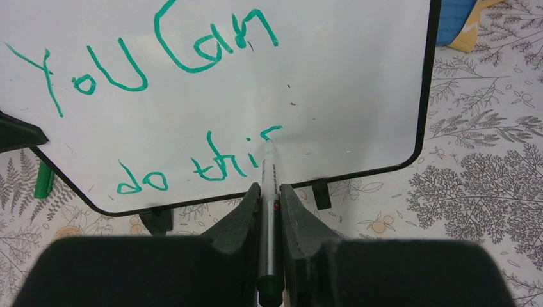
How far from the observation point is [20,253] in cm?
29.7

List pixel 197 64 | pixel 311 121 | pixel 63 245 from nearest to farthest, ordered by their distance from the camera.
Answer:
pixel 63 245, pixel 197 64, pixel 311 121

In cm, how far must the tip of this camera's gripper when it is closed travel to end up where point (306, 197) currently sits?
12.4

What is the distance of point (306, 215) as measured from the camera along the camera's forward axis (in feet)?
0.325

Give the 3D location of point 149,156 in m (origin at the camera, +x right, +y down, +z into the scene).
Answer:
(-0.101, 0.000, 0.224)

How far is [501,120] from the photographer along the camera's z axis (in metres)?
0.259

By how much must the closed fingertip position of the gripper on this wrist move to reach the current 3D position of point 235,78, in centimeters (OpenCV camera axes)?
(-2.5, -7.0, 3.4)

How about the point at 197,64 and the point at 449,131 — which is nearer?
the point at 197,64

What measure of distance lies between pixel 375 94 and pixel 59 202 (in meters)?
0.343

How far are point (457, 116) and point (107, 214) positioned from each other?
35.5cm

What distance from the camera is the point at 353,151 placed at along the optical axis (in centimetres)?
22.6

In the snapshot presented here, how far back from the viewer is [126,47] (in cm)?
16.9

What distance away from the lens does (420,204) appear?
9.86 inches

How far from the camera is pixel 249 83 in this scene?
18.5cm

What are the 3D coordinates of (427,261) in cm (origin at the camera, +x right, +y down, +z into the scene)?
(1.8, 1.2, 3.2)

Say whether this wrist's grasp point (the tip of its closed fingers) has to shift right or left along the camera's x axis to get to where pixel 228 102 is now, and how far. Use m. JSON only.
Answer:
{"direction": "left", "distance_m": 0.032}

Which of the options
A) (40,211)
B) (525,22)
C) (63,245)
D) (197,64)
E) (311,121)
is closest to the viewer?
(63,245)

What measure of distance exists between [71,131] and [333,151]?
20.5 centimetres

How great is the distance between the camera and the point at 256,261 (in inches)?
3.55

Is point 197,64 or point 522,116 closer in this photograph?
point 197,64

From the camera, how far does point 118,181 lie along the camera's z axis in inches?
9.52

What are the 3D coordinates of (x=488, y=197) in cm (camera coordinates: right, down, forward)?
(19.1, 3.6, 24.4)

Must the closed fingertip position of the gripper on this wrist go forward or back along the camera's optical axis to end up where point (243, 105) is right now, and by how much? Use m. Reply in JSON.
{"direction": "forward", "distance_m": 0.047}

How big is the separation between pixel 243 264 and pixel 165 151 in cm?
18.1

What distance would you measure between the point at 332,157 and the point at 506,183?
0.163 meters

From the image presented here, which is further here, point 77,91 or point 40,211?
point 40,211

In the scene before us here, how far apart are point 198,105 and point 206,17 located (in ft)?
0.195
